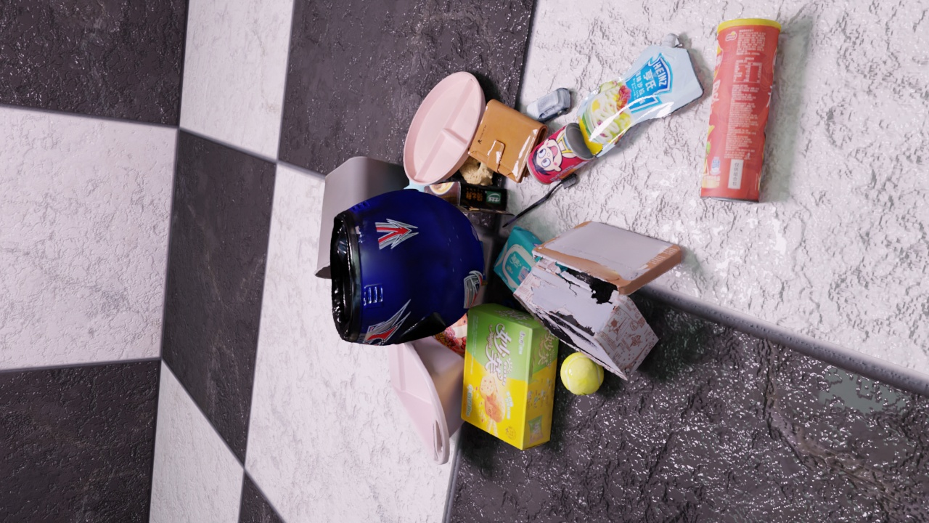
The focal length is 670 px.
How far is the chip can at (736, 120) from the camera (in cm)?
81.5
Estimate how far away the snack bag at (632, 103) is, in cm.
95.6
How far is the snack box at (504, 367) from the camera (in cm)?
112.7
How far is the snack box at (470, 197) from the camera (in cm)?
118.6
